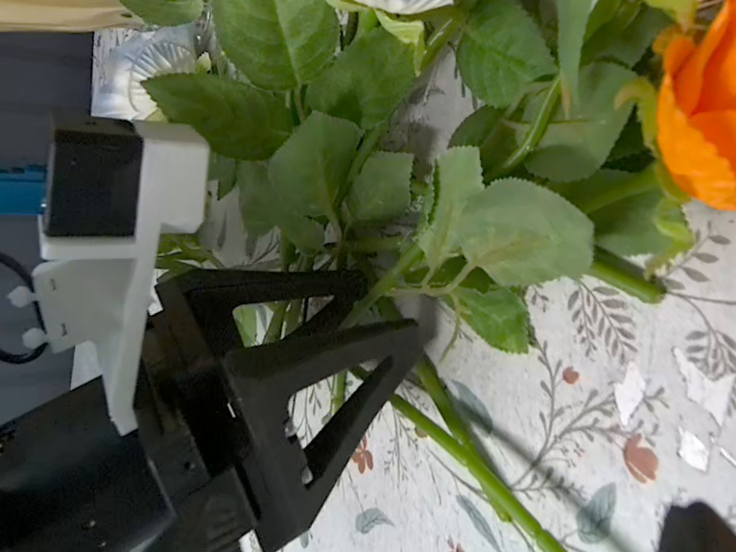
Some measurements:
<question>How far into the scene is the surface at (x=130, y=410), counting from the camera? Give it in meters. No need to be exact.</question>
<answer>0.23</answer>
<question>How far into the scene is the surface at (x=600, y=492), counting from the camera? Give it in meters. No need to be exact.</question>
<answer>0.22</answer>
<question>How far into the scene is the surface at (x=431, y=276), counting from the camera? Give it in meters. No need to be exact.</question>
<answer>0.25</answer>
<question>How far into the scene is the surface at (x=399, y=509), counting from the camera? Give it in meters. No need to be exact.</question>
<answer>0.31</answer>
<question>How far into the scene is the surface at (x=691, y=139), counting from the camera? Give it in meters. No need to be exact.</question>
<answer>0.12</answer>
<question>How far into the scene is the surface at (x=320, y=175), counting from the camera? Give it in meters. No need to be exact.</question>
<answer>0.25</answer>
